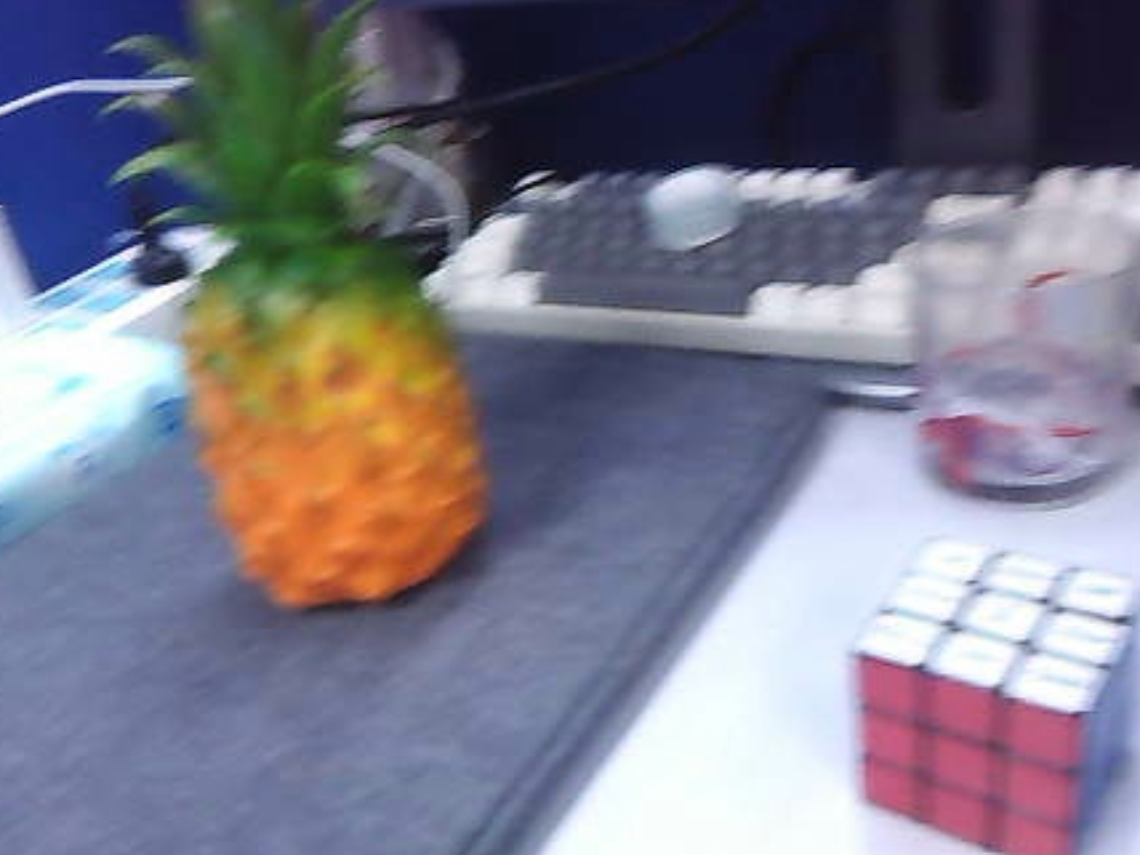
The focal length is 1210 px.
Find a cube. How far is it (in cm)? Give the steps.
Position in the image: (997, 659)
Opposite edges: (961, 838), (1021, 554)
Size in the image = √((1021 - 961)² + (838 - 554)²) = 290 px
True size ≈ 7.8 cm
Depth = focal length · true size / size in the image = 1210 · 7.8 / 290 = 32.5 cm
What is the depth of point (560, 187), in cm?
73.3
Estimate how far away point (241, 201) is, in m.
0.39
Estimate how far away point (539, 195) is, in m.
0.70
